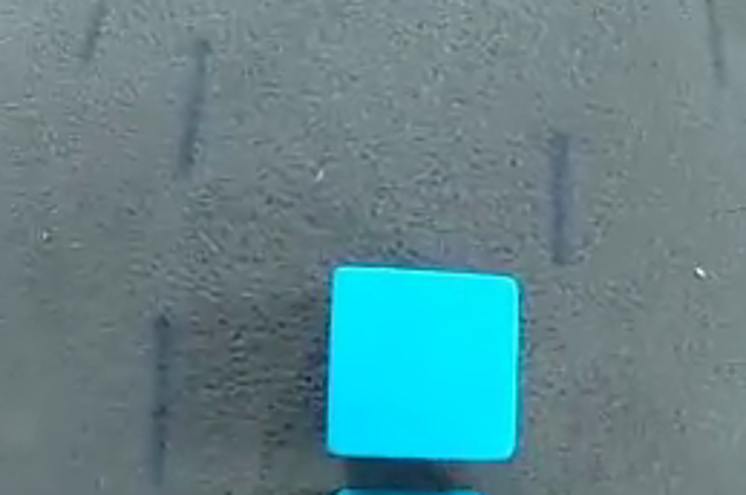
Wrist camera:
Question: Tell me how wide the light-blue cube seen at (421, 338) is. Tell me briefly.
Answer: 2.9 centimeters, roughly.

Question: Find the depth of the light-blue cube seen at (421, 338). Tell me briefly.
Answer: 9.5 centimeters, roughly.

